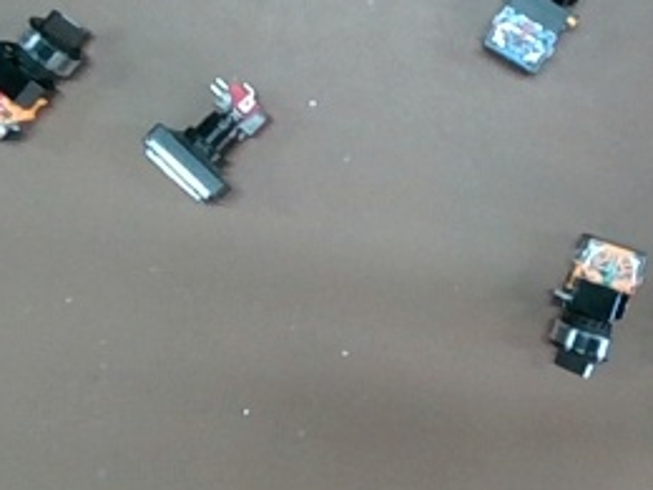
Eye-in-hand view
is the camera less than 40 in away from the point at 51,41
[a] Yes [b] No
a
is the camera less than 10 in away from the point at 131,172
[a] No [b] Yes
a
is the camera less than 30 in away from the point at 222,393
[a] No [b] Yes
b
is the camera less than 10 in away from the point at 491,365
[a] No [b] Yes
a
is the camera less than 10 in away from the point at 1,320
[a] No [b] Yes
a
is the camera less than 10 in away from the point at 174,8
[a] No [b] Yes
a
